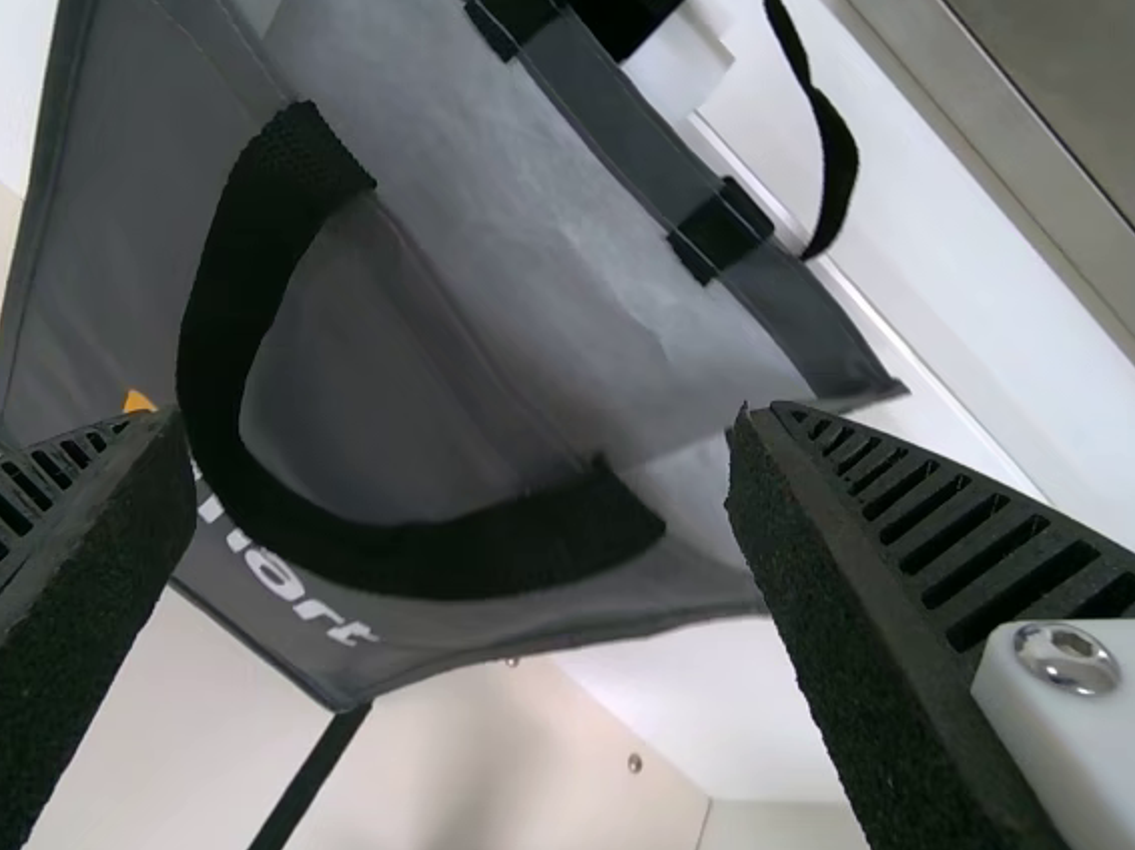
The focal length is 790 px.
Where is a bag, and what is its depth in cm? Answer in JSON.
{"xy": [470, 482], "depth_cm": 24.0}
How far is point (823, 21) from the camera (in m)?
0.38
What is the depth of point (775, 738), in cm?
56.5
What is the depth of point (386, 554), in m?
0.28
